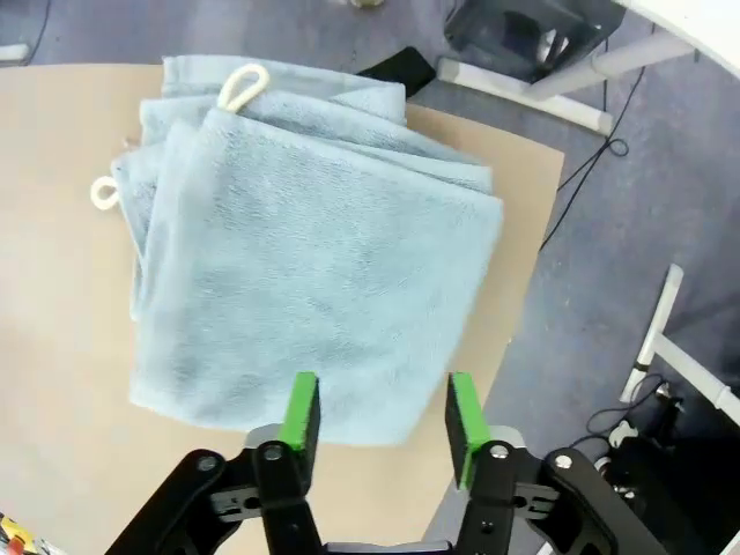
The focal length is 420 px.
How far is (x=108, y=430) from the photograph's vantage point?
0.31m

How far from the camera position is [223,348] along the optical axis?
23.0 centimetres

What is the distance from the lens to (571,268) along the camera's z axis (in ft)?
3.78

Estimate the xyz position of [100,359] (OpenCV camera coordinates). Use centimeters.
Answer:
(-22.0, 5.8, 28.6)

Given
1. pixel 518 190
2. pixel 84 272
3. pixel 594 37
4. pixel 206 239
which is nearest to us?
pixel 206 239

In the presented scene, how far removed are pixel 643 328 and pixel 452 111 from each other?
0.94 meters

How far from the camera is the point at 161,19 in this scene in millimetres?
962

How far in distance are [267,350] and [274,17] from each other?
1.09 meters

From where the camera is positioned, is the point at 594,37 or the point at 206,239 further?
the point at 594,37

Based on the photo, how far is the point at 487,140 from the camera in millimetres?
235

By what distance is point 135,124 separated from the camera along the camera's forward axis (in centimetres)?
23.5

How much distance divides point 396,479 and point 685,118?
137.9cm

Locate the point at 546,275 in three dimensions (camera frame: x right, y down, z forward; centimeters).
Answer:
(51.2, -3.3, 116.0)

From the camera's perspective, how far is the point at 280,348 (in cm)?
23.7

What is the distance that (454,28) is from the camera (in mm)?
888

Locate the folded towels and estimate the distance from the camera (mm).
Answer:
(313, 253), 223 mm

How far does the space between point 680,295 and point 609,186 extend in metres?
0.49

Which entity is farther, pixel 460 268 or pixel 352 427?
pixel 352 427
